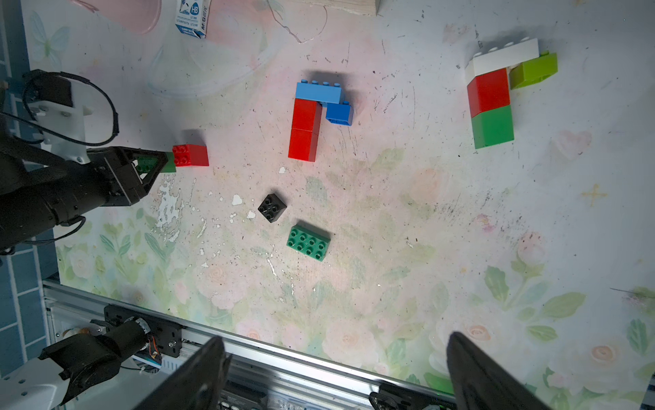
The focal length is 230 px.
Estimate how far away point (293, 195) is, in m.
0.384
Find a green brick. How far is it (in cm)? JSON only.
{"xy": [305, 241], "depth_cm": 36.9}
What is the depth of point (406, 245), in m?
0.352
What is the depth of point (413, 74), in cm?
31.7
